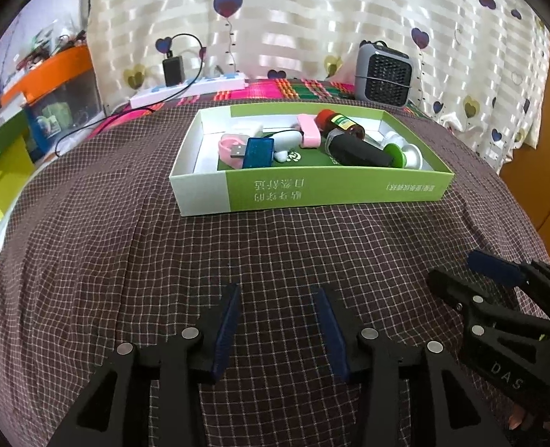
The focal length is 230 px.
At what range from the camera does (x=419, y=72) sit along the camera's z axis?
425 mm

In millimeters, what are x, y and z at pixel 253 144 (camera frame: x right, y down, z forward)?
(-18, -63, 172)

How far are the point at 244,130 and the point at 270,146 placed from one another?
0.060 m

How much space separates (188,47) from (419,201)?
1.858ft

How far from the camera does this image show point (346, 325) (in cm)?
7.7

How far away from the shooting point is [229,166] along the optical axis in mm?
202

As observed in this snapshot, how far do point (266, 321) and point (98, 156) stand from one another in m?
0.304

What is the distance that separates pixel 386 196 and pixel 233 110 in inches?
7.51

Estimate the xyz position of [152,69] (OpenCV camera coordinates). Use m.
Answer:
(-0.310, -0.393, 0.409)

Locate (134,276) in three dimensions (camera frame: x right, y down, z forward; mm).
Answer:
(-94, 34, 126)

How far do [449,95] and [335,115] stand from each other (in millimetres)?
592

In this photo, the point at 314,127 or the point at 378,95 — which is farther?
the point at 378,95

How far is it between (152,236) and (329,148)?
0.176 metres

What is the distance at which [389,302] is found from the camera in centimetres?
12.0

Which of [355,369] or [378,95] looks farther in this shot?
[378,95]

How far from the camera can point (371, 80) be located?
0.326m

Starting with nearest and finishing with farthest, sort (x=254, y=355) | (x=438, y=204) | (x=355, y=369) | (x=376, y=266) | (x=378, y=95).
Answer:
1. (x=355, y=369)
2. (x=254, y=355)
3. (x=376, y=266)
4. (x=438, y=204)
5. (x=378, y=95)

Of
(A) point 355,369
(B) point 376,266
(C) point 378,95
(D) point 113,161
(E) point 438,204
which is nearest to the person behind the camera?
(A) point 355,369

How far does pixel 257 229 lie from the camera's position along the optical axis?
15.5 centimetres

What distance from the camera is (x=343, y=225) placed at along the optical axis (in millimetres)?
159

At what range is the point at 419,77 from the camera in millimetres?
434

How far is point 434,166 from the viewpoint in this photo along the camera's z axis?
0.609 feet

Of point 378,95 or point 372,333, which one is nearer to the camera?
point 372,333
